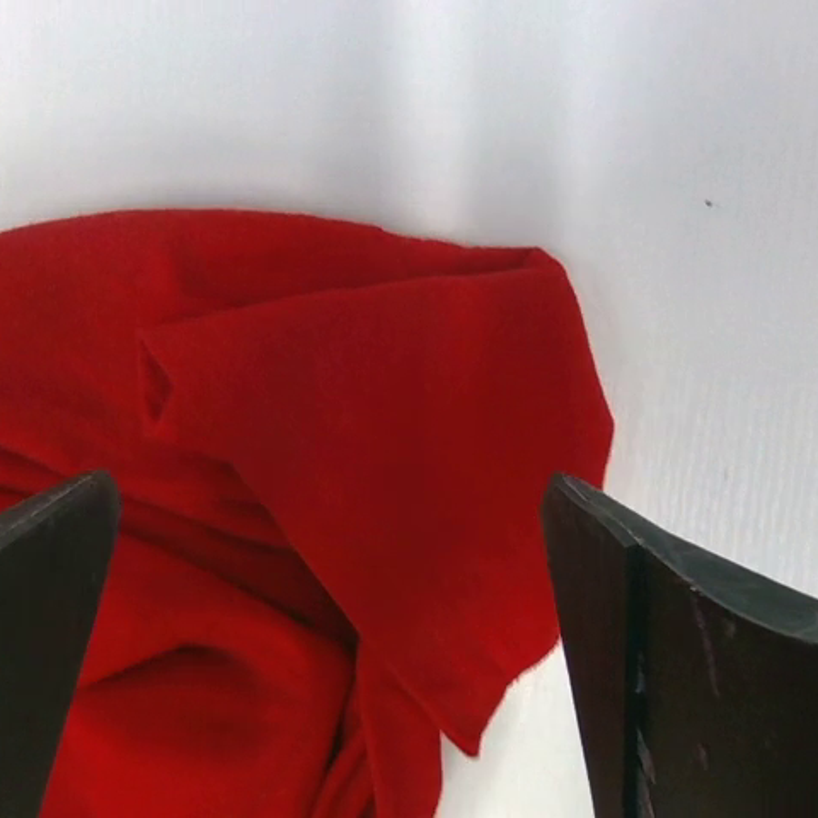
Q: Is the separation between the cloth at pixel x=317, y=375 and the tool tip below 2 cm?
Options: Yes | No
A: No
